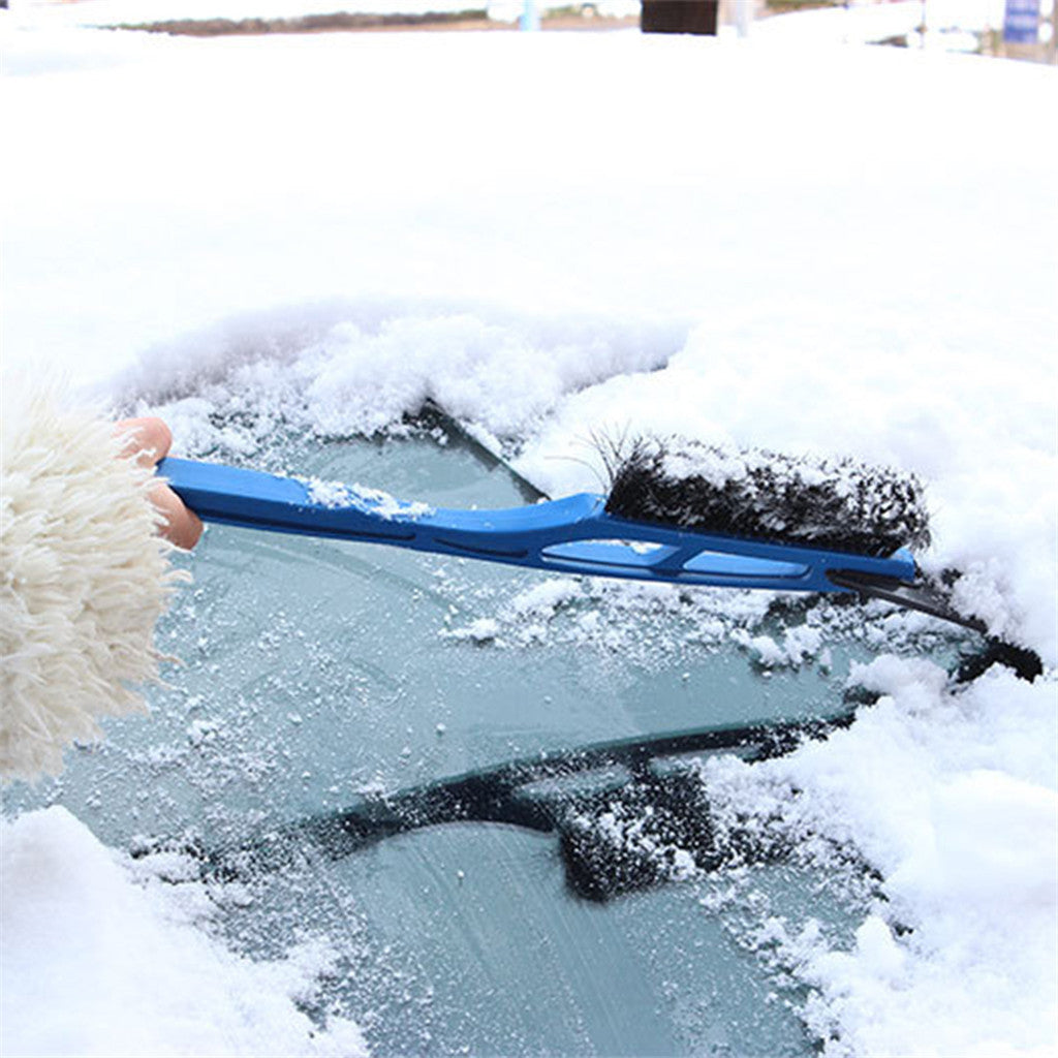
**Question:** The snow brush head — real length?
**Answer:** ~0.158 m

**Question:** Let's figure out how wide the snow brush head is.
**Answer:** ~0.041 m

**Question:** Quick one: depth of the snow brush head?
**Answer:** ~1.043 m

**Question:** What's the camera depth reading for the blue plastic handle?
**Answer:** ~1.053 m

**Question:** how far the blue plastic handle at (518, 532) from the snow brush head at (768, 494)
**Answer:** ~0.125 m

